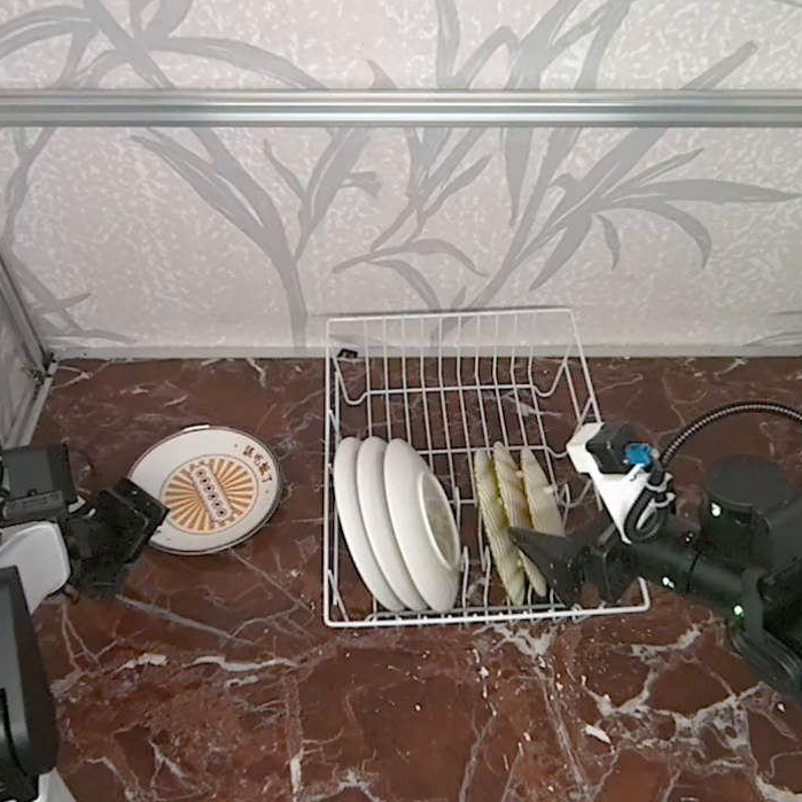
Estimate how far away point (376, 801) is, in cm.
84.5
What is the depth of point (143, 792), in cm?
84.8
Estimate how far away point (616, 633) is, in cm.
96.2
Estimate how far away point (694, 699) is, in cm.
90.8
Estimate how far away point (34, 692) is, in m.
0.506
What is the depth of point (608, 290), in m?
1.208
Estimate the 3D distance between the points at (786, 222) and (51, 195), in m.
0.954
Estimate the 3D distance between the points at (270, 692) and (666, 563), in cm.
47.3
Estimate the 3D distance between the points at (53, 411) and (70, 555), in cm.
52.2
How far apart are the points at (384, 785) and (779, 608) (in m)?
0.459
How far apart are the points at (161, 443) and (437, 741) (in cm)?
52.5
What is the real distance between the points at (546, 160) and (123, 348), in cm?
67.7
